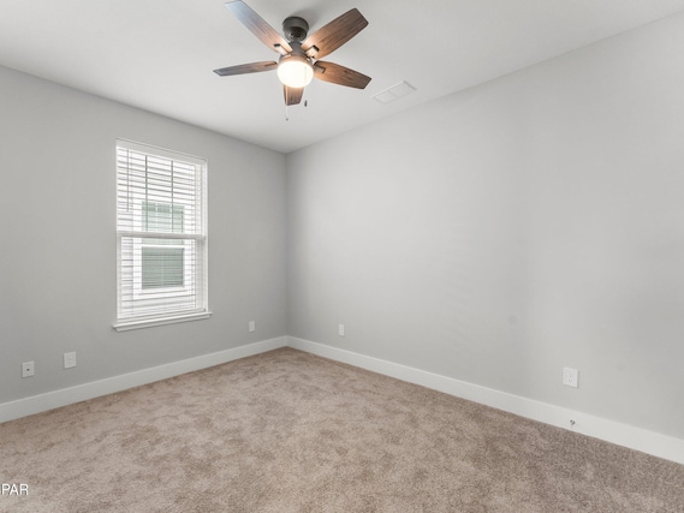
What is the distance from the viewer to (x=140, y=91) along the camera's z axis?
2.76 meters

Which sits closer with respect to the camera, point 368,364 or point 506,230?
point 506,230

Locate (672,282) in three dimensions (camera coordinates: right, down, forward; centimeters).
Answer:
(194, 16, 207)

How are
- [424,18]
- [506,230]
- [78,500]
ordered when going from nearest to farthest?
[78,500]
[424,18]
[506,230]

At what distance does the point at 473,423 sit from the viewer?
2456 mm

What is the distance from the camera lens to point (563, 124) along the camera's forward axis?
2.44 metres

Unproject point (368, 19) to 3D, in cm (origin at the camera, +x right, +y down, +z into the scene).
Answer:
(16, -143, 204)

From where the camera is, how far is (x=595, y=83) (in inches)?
91.0

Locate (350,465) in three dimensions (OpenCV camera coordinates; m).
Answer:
(0.04, 1.20, 1.93)

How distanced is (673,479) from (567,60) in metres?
2.61

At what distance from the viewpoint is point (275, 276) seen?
14.3 feet

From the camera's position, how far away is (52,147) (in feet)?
8.43

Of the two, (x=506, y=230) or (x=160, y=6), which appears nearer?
(x=160, y=6)

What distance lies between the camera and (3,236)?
7.68 ft

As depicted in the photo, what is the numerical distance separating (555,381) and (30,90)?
4.45 m

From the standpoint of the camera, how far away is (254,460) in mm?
1959

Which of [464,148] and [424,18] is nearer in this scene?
[424,18]

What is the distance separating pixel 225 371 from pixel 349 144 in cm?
278

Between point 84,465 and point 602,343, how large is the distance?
3276 mm

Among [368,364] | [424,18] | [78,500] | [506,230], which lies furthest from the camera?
[368,364]

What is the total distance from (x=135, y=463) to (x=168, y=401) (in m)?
0.84

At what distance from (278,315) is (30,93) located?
3181mm

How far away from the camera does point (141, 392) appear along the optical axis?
9.50 feet
